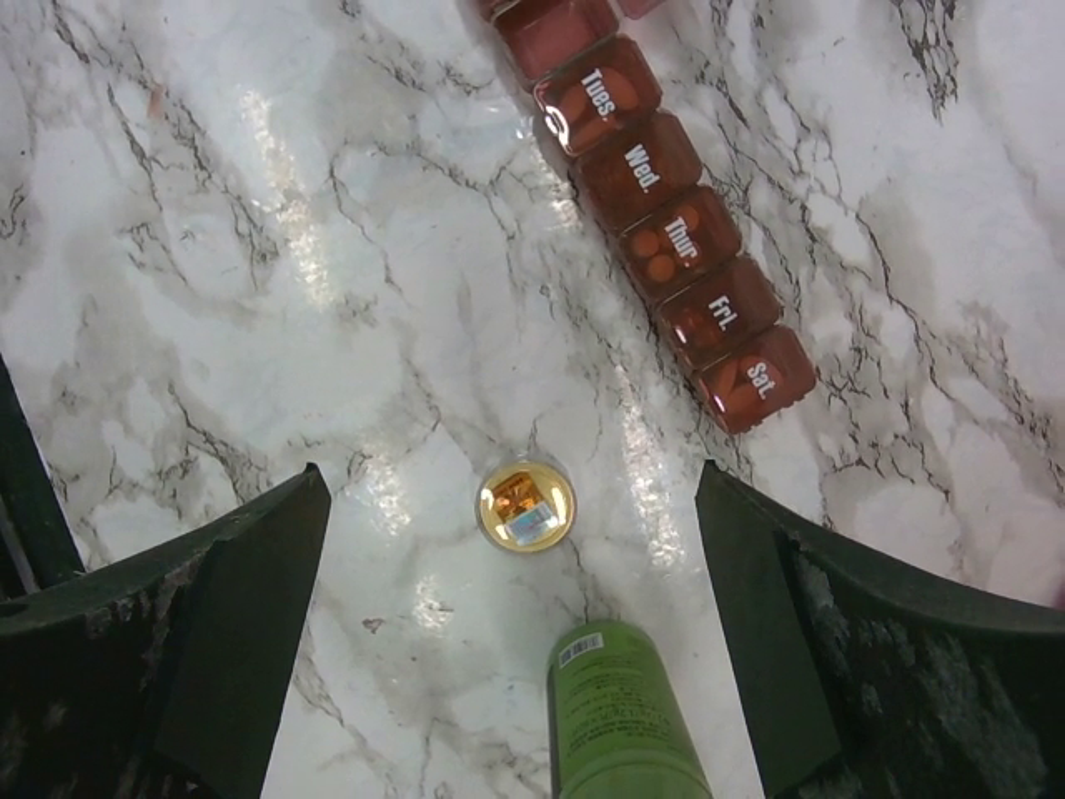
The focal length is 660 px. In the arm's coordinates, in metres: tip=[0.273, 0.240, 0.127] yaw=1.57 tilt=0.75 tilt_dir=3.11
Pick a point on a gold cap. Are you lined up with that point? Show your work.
Gold cap: pixel (526, 506)
Where the gripper would land, going straight down: (513, 419)
Offset right in the image ≈ 0.004 m
Offset up in the image ≈ -0.032 m
Image right, in the arm's axes = (cos(yaw), sin(yaw)) = (cos(1.57), sin(1.57)) = (0.001, 1.000)
Image up, in the arm's axes = (-sin(yaw), cos(yaw)) = (-1.000, 0.001)
Move = offset right · image right + offset up · image up = 0.004 · (0.001, 1.000) + (-0.032) · (-1.000, 0.001) = (0.032, 0.004) m
Goal = tip + move = (0.273, 0.240) + (0.032, 0.004) = (0.305, 0.244) m
Length of the move = √(0.032² + 0.004²) = 0.032 m
Lined up (within 0.02 m)? 0.032 ≥ 0.02, so no
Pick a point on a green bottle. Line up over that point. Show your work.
Green bottle: pixel (623, 716)
Where the gripper would land, going straight down: (513, 419)
Offset right in the image ≈ 0.034 m
Offset up in the image ≈ -0.088 m
Image right, in the arm's axes = (cos(yaw), sin(yaw)) = (cos(1.57), sin(1.57)) = (0.001, 1.000)
Image up, in the arm's axes = (-sin(yaw), cos(yaw)) = (-1.000, 0.001)
Move = offset right · image right + offset up · image up = 0.034 · (0.001, 1.000) + (-0.088) · (-1.000, 0.001) = (0.088, 0.034) m
Goal = tip + move = (0.273, 0.240) + (0.088, 0.034) = (0.361, 0.274) m
Length of the move = √(0.088² + 0.034²) = 0.094 m
Lined up to begin with (within 0.02 m)? 0.094 ≥ 0.02, so no
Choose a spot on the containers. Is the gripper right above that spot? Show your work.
Containers: pixel (666, 233)
Where the gripper would land, going straight down: (513, 419)
Offset right in the image ≈ 0.054 m
Offset up in the image ≈ 0.068 m
Image right, in the arm's axes = (cos(yaw), sin(yaw)) = (cos(1.57), sin(1.57)) = (0.001, 1.000)
Image up, in the arm's axes = (-sin(yaw), cos(yaw)) = (-1.000, 0.001)
Move = offset right · image right + offset up · image up = 0.054 · (0.001, 1.000) + 0.068 · (-1.000, 0.001) = (-0.068, 0.054) m
Goal = tip + move = (0.273, 0.240) + (-0.068, 0.054) = (0.205, 0.294) m
Length of the move = √((-0.068)² + 0.054²) = 0.087 m
Lined up (within 0.02 m)? 0.087 ≥ 0.02, so no
